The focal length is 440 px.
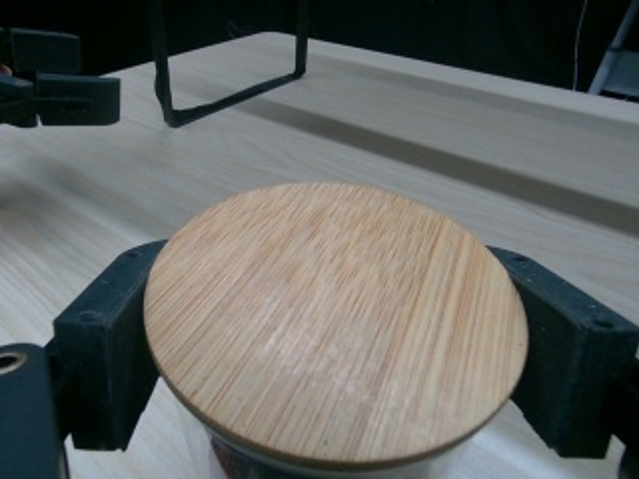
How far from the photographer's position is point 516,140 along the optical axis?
0.398 m

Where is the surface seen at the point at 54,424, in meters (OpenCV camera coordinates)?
(-0.031, 0.022, 0.048)

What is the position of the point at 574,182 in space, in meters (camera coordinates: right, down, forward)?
(0.189, -0.043, 0.343)

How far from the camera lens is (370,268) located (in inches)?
2.86

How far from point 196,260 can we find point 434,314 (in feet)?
0.128

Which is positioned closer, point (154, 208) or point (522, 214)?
point (154, 208)

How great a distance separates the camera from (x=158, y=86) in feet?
1.138

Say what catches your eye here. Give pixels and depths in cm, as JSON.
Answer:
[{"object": "lid", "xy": [336, 320], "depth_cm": 6.4}]

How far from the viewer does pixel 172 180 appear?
0.990 ft

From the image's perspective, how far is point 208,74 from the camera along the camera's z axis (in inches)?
19.69

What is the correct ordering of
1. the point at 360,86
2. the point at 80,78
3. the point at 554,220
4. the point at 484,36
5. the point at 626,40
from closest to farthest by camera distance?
1. the point at 80,78
2. the point at 554,220
3. the point at 360,86
4. the point at 626,40
5. the point at 484,36

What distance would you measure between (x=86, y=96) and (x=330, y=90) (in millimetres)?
316

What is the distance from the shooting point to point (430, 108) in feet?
1.476

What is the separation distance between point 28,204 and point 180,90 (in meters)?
0.234

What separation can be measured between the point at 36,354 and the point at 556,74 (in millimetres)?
2402

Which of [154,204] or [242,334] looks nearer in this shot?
[242,334]

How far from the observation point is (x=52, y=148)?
328 mm

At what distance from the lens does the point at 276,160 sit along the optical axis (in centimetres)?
33.7
